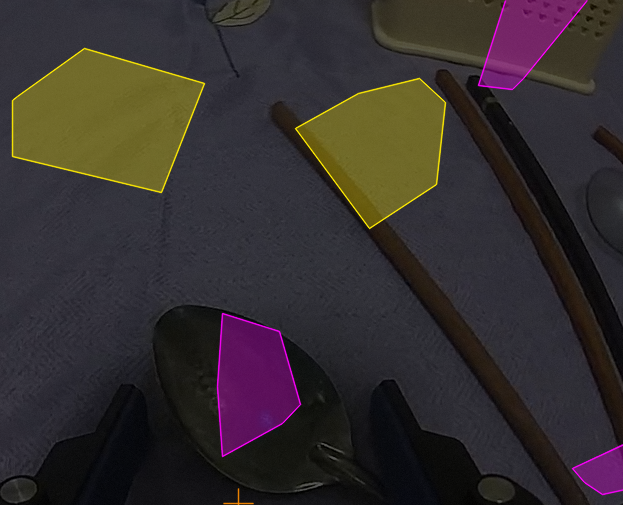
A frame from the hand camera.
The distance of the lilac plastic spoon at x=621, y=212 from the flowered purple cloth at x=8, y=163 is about 24 centimeters.
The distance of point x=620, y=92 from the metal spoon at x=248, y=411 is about 29 centimeters.
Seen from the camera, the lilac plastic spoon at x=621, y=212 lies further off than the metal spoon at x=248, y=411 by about 6 centimeters.
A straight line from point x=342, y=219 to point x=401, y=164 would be 4 centimeters long.
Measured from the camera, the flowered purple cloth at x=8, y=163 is 17 centimeters away.
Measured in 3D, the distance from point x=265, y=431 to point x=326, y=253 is 7 centimeters.
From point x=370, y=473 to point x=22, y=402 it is 9 centimeters.
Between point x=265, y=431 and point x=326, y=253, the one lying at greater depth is point x=326, y=253.
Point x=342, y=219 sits 17 centimeters from the camera.
